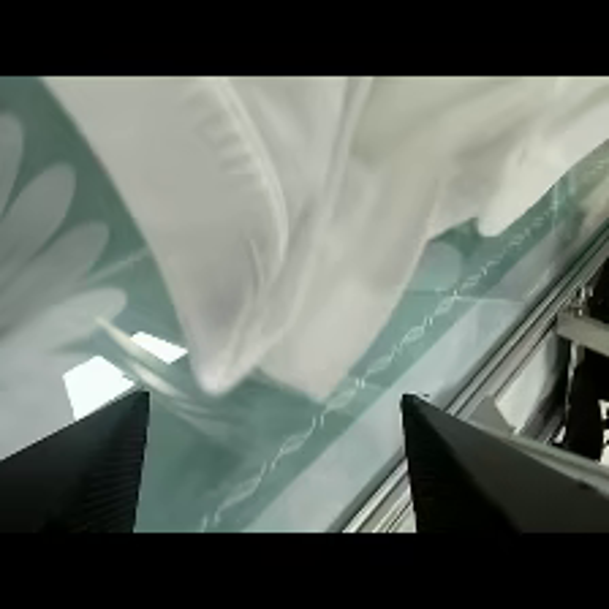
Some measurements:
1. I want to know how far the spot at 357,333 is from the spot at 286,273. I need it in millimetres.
66 millimetres
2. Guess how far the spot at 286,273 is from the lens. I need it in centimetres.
26.1 centimetres
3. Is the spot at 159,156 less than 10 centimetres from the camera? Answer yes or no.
no
